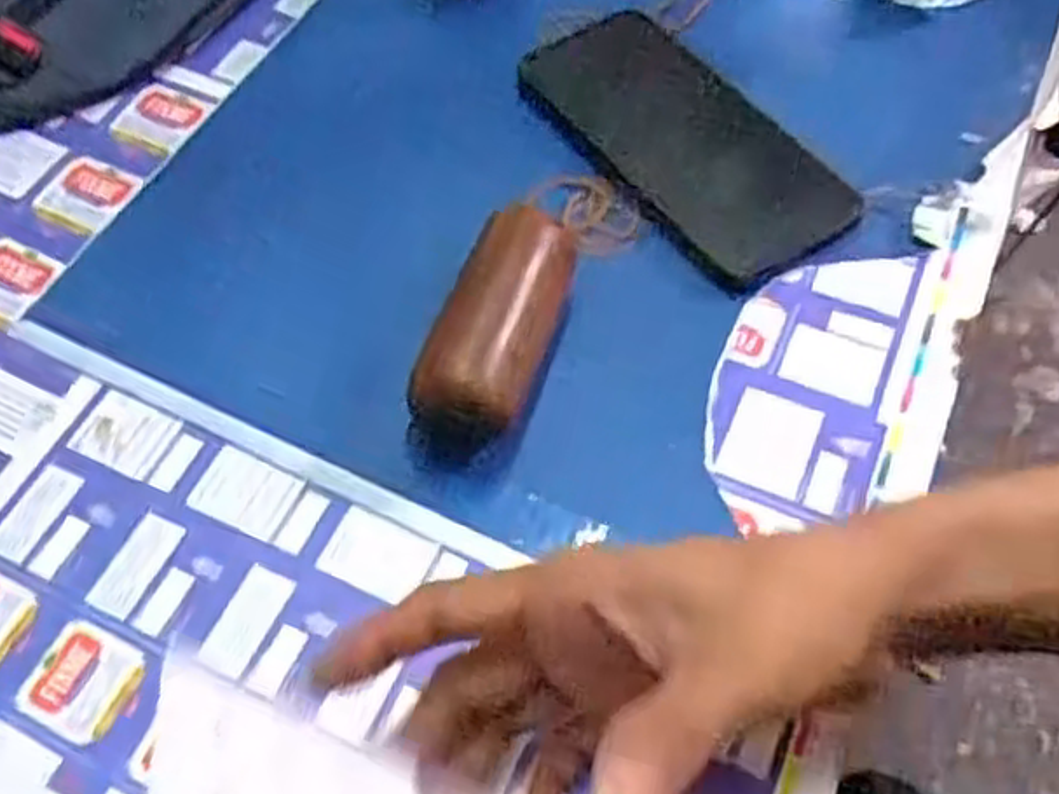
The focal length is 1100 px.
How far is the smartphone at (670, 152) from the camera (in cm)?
50.8
